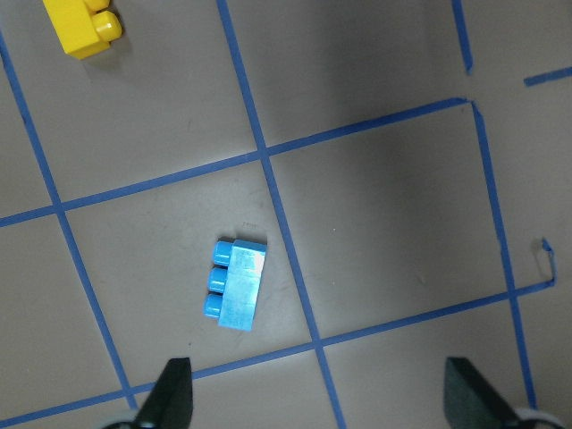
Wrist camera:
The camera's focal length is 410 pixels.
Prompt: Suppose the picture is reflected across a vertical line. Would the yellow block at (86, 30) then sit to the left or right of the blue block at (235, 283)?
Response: right

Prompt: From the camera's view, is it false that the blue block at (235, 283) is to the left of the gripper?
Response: no

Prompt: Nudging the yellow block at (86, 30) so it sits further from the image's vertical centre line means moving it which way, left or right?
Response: left

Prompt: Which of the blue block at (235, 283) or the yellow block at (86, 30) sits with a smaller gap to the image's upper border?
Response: the yellow block

